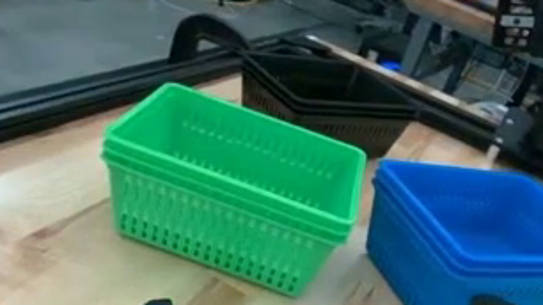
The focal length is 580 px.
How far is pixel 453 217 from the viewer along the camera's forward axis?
0.451 metres

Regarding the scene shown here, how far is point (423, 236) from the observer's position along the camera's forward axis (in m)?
0.360

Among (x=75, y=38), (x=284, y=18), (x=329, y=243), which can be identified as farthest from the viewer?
(x=284, y=18)

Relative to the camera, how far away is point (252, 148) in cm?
42.9

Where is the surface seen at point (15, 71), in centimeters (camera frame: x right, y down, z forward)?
(-111.8, -34.5, 255.1)

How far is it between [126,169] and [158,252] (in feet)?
0.202

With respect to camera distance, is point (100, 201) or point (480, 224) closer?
point (100, 201)

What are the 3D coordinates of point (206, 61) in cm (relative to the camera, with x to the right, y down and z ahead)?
(-7.5, -10.3, 68.2)

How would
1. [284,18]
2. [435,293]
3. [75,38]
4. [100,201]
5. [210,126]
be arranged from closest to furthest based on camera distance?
[435,293] < [100,201] < [210,126] < [75,38] < [284,18]

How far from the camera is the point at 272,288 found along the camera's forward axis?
1.180ft

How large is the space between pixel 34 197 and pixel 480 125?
60.9 centimetres

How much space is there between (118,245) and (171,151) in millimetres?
106

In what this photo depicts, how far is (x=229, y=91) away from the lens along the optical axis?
65.7 centimetres

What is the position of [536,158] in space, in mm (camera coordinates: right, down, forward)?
(328, 9, 714)

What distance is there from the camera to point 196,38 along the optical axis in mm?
738

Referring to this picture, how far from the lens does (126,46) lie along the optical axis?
127.96 inches

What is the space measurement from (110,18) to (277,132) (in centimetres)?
341.6

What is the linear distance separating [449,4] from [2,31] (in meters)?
2.131

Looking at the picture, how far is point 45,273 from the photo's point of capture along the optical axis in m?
0.316

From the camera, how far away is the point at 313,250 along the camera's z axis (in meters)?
0.335

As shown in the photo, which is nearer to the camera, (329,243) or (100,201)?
(329,243)

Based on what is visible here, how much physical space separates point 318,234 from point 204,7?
4278 mm

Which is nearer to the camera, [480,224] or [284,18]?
[480,224]
